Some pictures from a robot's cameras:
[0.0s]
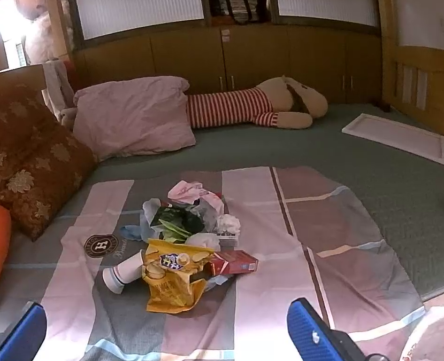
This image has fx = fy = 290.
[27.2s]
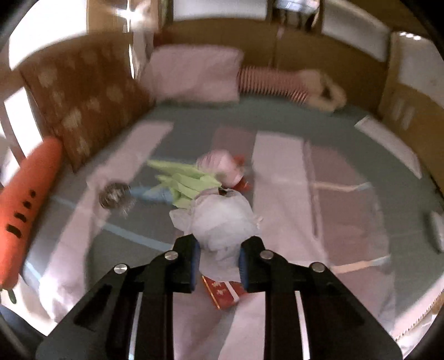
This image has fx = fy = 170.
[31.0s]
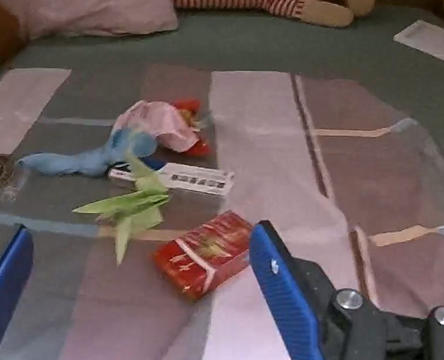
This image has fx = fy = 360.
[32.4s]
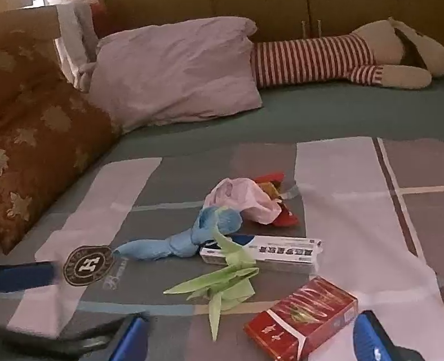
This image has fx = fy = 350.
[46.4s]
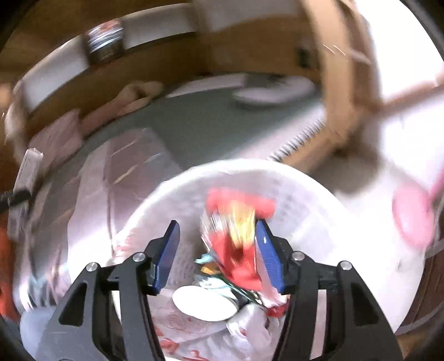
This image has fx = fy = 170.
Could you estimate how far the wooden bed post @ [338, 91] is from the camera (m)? 0.333
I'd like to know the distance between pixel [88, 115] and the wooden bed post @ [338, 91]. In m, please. 1.406
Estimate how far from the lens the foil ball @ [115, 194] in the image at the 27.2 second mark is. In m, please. 0.325
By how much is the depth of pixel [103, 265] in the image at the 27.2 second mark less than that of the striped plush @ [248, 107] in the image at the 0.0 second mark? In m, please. 1.062
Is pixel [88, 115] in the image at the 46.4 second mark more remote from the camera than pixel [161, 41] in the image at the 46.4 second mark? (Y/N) N.
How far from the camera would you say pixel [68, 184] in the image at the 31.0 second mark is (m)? 0.400
